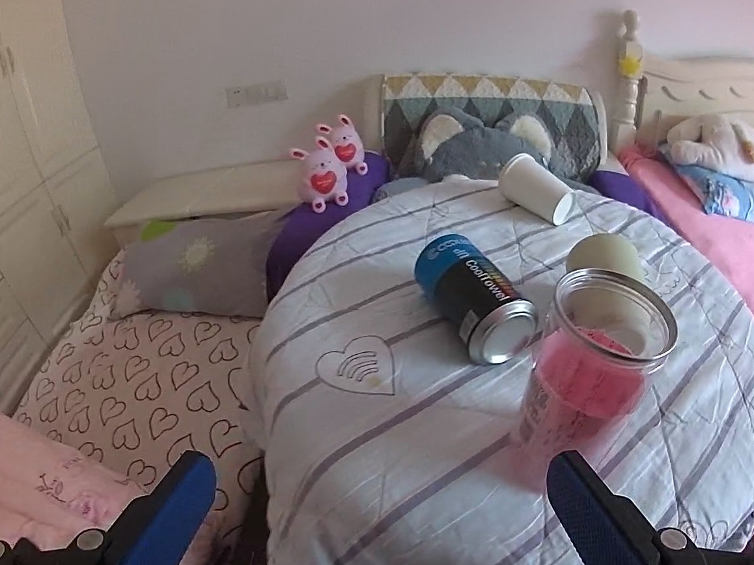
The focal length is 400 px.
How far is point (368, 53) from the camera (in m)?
1.09
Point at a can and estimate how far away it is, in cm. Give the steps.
Pixel: (476, 298)
Endpoints: (449, 322), (501, 272)
Size in the image = sqrt((501 - 449)^2 + (322 - 272)^2) = 72 px
True size: about 5.8 cm
Distance from the camera = focal length * true size / size in the image = 400 * 5.8 / 72 = 32.2 cm
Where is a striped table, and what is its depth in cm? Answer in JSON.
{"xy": [388, 496], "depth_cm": 24.9}
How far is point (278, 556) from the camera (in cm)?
31.3
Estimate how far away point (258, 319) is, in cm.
104.4
